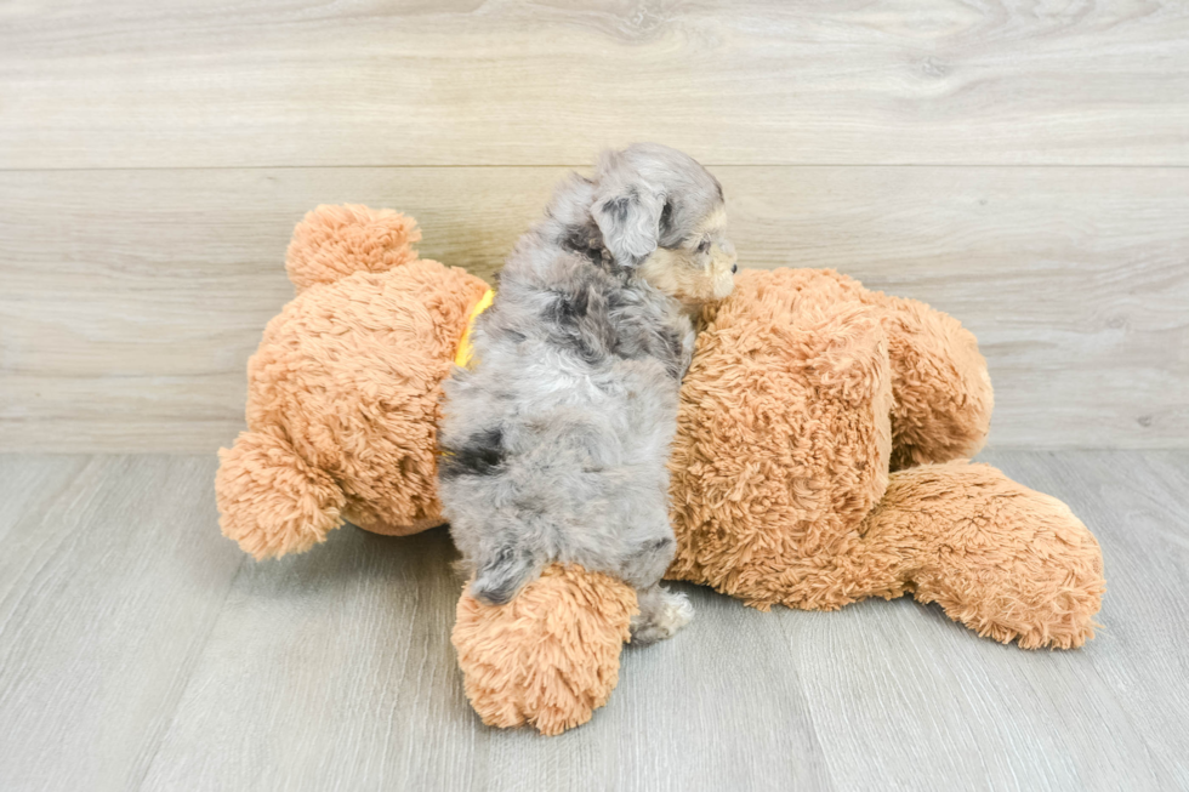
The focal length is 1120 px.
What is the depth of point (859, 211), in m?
0.67
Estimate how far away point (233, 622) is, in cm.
59.4
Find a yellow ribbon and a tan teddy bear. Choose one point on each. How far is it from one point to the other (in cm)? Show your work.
Yellow ribbon: at (466, 334), depth ≈ 58.7 cm
Tan teddy bear: at (732, 462), depth ≈ 56.3 cm
Gap across the image ≈ 15.1 cm
Depth gap = 58.7 − 56.3 = 2.4 cm
Total distance = √(gap across the image² + depth gap²) = √(15.1² + 2.4²) = 15.3 cm
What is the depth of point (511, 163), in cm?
65.3
